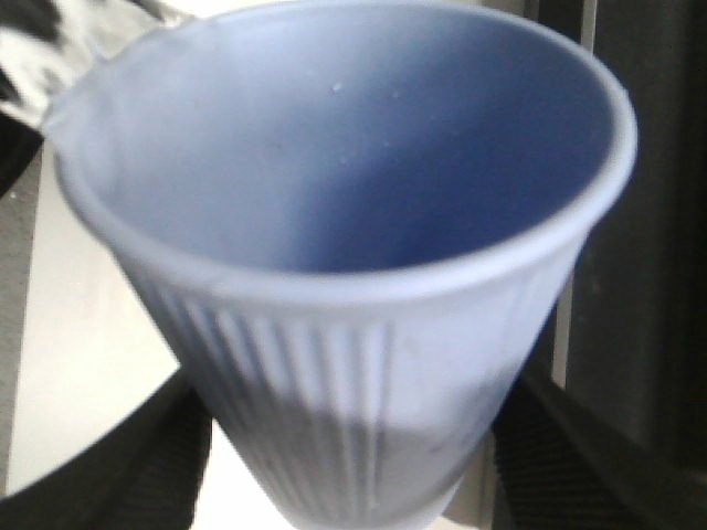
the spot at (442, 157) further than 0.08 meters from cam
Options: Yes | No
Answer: Yes
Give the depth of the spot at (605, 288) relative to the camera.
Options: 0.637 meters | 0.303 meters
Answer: 0.303 meters
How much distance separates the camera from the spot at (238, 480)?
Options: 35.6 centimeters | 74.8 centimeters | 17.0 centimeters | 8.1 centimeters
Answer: 8.1 centimeters
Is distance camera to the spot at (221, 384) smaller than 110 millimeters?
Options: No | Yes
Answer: Yes
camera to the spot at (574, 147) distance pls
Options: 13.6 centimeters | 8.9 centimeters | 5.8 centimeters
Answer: 8.9 centimeters
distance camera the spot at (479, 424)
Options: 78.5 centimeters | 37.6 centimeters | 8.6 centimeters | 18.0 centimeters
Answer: 8.6 centimeters
